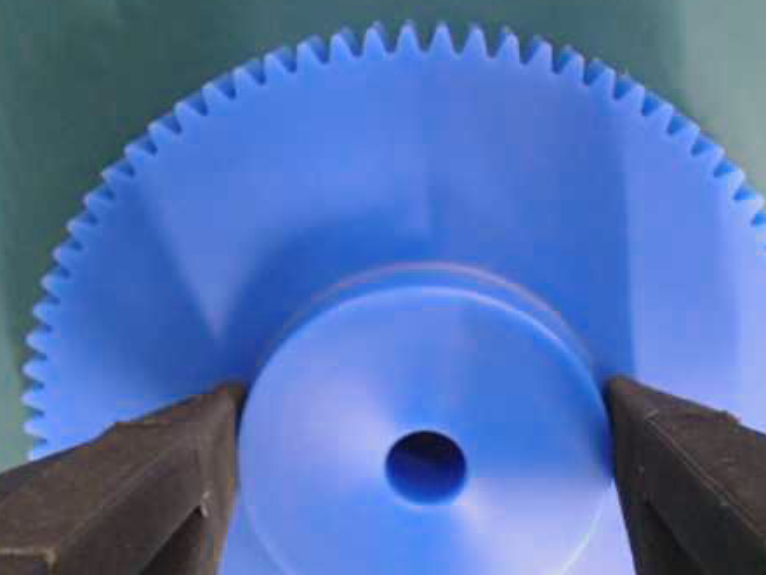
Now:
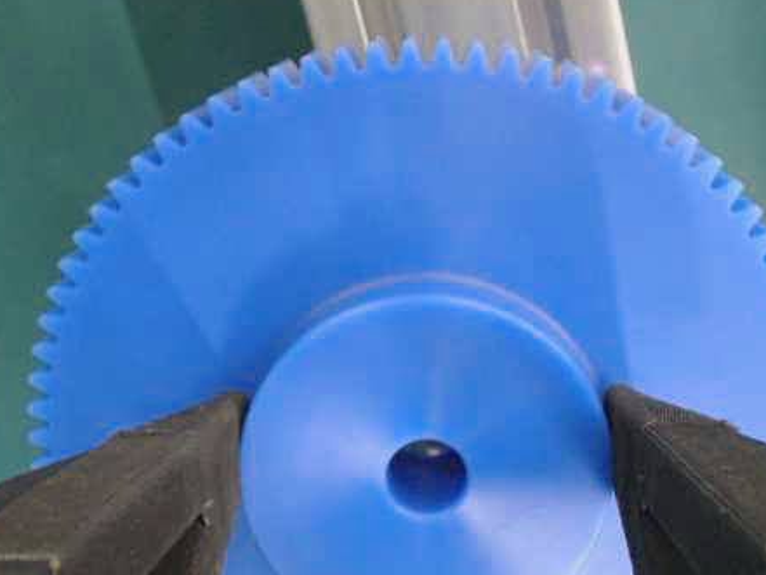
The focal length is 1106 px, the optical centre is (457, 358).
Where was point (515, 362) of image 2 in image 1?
moved
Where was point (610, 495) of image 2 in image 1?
moved
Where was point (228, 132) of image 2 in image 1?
moved
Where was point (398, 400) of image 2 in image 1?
moved
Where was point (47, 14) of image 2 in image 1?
out of view
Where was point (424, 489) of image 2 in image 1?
moved
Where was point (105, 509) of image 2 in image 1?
on the gripper
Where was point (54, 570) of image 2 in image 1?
on the gripper
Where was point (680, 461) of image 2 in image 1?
on the gripper
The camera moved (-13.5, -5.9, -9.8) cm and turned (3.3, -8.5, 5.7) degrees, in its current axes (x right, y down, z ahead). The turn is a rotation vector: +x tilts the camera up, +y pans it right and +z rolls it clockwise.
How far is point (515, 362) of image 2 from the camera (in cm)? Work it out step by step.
In image 1: it moved, so can't triangulate
Depth ≈ 14.9 cm
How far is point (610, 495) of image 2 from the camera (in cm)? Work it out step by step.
In image 1: it moved, so can't triangulate
Depth ≈ 15.3 cm
